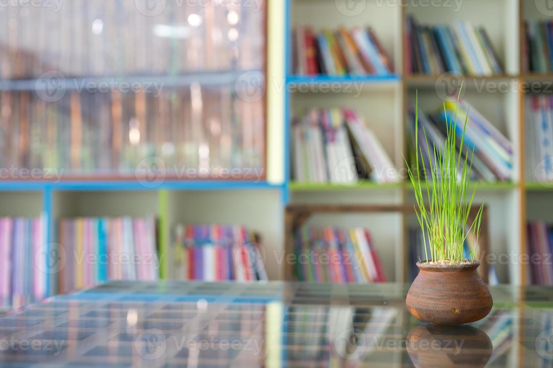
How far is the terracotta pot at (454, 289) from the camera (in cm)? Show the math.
Opposite edges: (405, 301), (493, 301)
True size ≈ 13.5 cm
Apparent size = 493 - 405 = 88 px
Focal length ≈ 510 px
Depth = focal length × true size / apparent size = 510 × 13.5 / 88 = 78.2 cm
